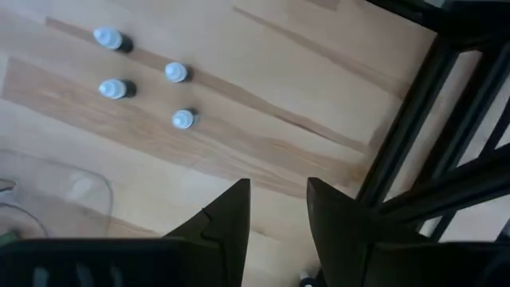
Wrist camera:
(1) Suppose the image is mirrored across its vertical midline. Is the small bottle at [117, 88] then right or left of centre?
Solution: Right
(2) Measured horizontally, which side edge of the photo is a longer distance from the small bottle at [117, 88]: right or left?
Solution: Right
